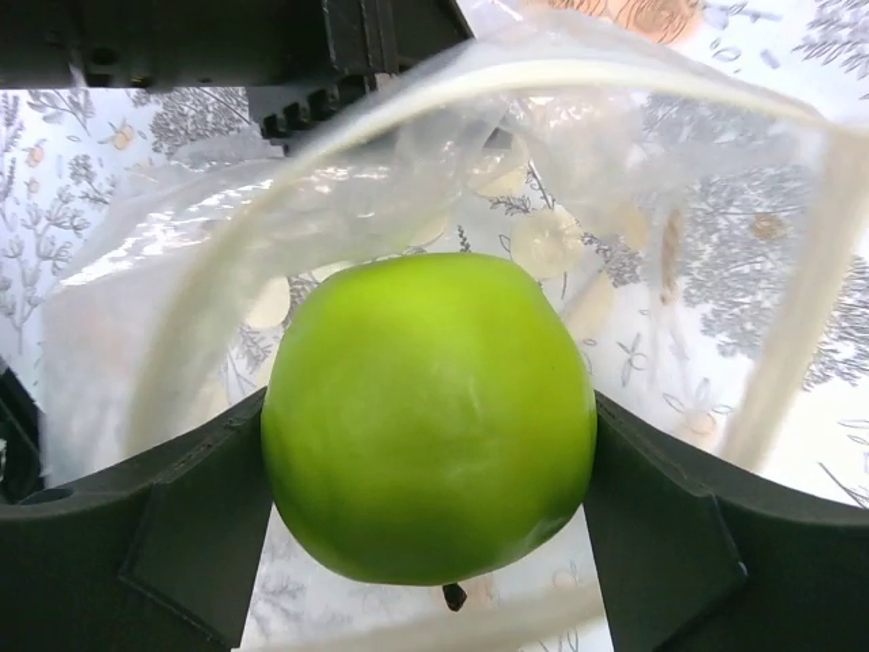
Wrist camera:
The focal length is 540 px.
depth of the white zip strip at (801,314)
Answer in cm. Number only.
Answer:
19.3
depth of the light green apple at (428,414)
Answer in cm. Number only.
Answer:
9.5
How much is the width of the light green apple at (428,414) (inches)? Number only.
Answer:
2.7
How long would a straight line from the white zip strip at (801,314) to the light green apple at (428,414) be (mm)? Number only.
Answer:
168
